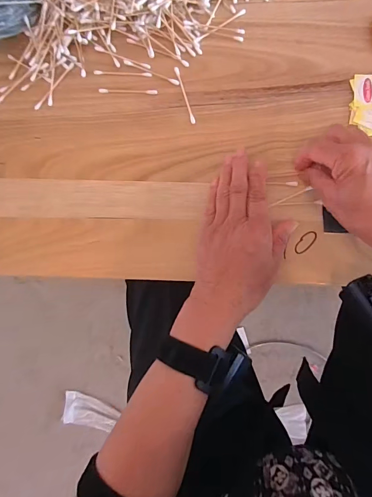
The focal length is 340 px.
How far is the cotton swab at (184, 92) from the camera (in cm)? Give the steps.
Edges: (175, 66), (194, 124)
Real size ≈ 7.0 cm
Size in the image = √((194 − 175)² + (124 − 66)²) = 61 px
Depth = focal length × real size / size in the image = 340 × 7.0 / 61 = 39.0 cm
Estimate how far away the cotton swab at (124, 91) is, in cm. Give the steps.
Edges: (98, 91), (158, 92)
Real size ≈ 7.0 cm
Size in the image = √((158 − 98)² + (92 − 91)²) = 60 px
Depth = focal length × real size / size in the image = 340 × 7.0 / 60 = 39.7 cm
